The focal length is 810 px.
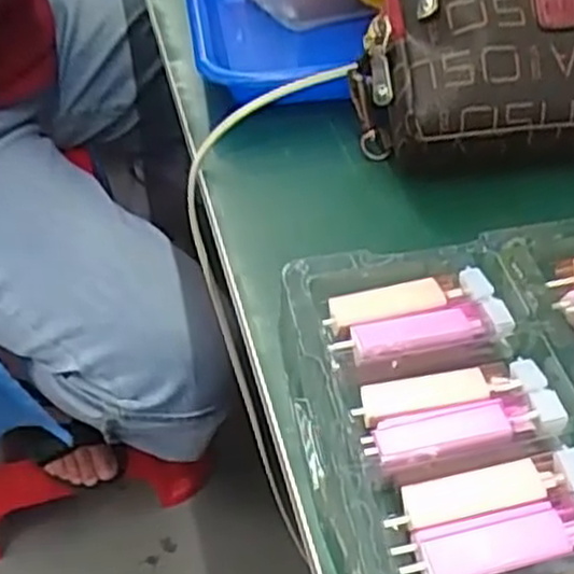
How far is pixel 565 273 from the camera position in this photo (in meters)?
0.359

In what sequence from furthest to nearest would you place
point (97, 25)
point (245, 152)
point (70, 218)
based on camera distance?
point (97, 25) → point (70, 218) → point (245, 152)

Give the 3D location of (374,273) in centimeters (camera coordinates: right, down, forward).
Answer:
(3.8, -0.6, 35.1)

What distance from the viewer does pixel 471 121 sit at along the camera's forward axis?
405 mm

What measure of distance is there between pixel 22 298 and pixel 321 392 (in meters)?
0.512

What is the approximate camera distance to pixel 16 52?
3.121ft

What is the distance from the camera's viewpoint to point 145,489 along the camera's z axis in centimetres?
120.4

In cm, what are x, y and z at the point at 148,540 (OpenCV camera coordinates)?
(-19.8, 36.4, 116.1)

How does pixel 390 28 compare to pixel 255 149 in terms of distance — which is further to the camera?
pixel 255 149

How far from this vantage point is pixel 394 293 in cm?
34.5

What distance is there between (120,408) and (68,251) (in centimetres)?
14.7

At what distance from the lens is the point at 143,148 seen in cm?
113.3

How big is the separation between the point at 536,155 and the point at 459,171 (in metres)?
0.042

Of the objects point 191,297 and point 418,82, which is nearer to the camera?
point 418,82

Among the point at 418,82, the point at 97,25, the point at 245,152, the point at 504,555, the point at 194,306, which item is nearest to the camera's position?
the point at 504,555

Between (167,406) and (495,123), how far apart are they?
1.448 feet

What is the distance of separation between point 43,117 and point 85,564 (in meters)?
0.617

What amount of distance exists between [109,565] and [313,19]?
85.3cm

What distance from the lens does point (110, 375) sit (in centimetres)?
73.0

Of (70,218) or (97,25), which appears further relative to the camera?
(97,25)

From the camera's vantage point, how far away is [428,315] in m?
0.333

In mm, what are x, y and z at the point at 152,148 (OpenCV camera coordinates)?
(-170, -176, 1129)

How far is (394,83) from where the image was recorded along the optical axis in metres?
0.422
